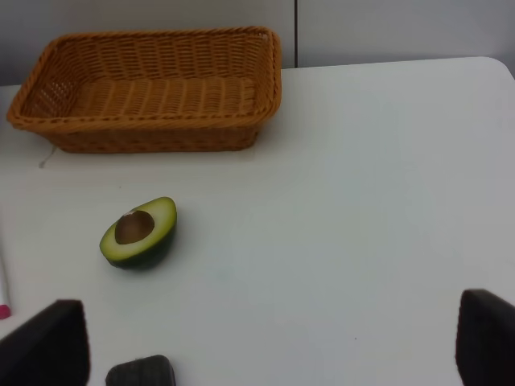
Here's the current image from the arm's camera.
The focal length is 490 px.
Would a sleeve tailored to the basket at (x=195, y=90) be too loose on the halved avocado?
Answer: Yes.
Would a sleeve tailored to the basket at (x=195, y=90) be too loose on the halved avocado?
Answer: Yes.
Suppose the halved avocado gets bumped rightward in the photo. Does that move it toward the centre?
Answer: Yes.
